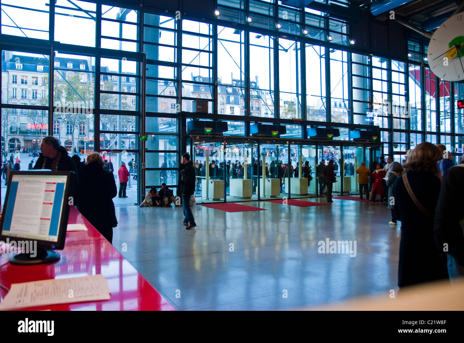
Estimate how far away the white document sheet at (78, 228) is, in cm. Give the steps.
Edges: (66, 229), (87, 228)
Actual size: about 17.7 cm
Size in pixels = sqrt((87 - 66)^2 + (229 - 228)^2) = 21 px
Focal length: about 340 px
Depth = focal length * actual size / size in pixels = 340 * 17.7 / 21 = 286.6 cm
